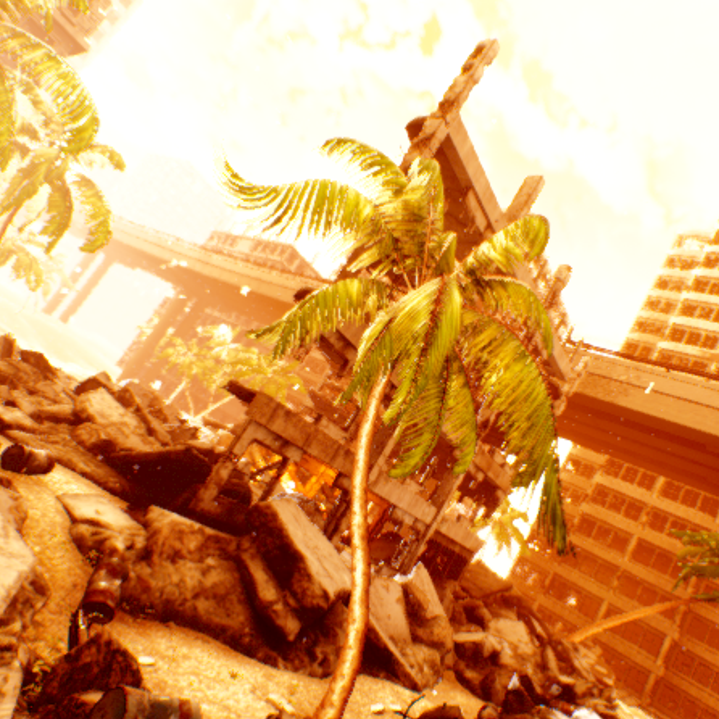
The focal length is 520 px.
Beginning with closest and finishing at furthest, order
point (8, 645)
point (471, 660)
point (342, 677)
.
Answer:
1. point (8, 645)
2. point (342, 677)
3. point (471, 660)

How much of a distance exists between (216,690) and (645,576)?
4325cm

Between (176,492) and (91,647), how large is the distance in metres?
9.19

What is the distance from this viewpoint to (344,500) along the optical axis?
15342 millimetres

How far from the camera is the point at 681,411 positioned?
2910cm

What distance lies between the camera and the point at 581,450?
2091 inches

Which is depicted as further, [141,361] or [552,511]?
[141,361]

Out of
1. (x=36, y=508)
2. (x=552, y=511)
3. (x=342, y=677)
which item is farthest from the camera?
(x=36, y=508)

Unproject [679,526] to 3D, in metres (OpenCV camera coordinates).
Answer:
(29.36, 15.31, 44.69)

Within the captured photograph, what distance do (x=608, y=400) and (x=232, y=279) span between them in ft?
147

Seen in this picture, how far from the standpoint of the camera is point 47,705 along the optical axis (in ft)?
17.2

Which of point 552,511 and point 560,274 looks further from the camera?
point 560,274

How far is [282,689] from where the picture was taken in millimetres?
8588

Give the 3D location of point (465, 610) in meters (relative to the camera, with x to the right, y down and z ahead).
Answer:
(4.27, 10.05, 19.95)

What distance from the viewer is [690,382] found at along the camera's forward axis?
96.4ft

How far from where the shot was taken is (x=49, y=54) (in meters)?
14.1

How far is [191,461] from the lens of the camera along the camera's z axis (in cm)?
1334

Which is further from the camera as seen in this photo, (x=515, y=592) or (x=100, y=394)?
(x=515, y=592)

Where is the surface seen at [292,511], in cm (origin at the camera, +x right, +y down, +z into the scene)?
(-156, 369, 1237)

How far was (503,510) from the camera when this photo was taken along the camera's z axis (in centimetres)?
4139

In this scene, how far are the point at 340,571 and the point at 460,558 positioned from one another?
13.0 meters

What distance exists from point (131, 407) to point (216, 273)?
49374 millimetres

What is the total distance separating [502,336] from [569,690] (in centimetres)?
1332
